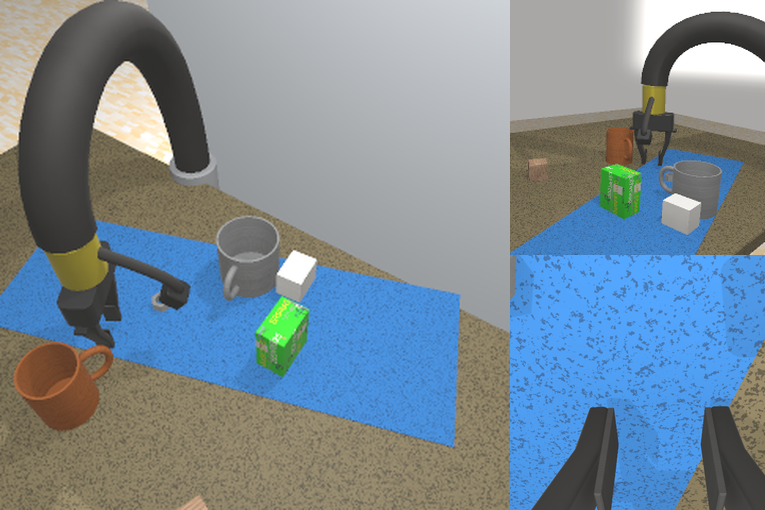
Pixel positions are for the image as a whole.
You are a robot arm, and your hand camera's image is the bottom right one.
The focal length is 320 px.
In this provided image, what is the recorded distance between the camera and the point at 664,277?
104 millimetres

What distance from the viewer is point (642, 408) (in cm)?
14.3

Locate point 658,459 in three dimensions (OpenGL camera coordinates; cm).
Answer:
(1.1, -4.0, -16.7)

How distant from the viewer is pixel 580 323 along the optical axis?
4.63 inches

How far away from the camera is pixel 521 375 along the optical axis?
0.446ft

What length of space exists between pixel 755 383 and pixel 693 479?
73 mm

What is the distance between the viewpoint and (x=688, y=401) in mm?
139

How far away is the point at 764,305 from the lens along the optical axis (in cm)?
10.8

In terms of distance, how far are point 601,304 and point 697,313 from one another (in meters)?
0.03

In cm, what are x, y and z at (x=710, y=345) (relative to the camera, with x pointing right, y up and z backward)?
(2.7, 1.4, -11.9)

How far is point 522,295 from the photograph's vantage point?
0.368ft

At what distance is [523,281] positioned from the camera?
10.9cm

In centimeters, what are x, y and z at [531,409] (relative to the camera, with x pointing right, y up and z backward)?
(-4.8, -1.2, -14.9)

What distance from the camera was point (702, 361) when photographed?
12.5 centimetres

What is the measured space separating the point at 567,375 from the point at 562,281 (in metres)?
0.04

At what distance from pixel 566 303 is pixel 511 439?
8.4cm
